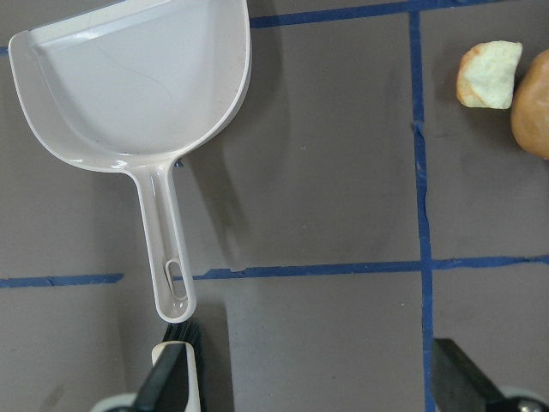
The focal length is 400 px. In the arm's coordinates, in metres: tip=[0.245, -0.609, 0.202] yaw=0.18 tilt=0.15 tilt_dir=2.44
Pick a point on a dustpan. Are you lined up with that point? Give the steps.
Dustpan: at (129, 83)
Going straight down, the gripper lands at: (311, 269)
Gap right in the picture ≈ -0.164 m
Gap up in the picture ≈ 0.174 m
Picture right, in the arm's axes = (cos(yaw), sin(yaw)) = (cos(0.18), sin(0.18)) = (0.984, 0.179)
Picture up, in the arm's axes = (-sin(yaw), cos(yaw)) = (-0.179, 0.984)
Move = gap right * picture right + gap up * picture up = -0.164 * (0.984, 0.179) + 0.174 * (-0.179, 0.984) = (-0.193, 0.142) m
Target = tip + move = (0.245, -0.609) + (-0.193, 0.142) = (0.052, -0.467) m
Length of the move = sqrt((-0.193)^2 + 0.142^2) = 0.240 m
Lined up (within 0.02 m)? 0.240 >= 0.02, so no
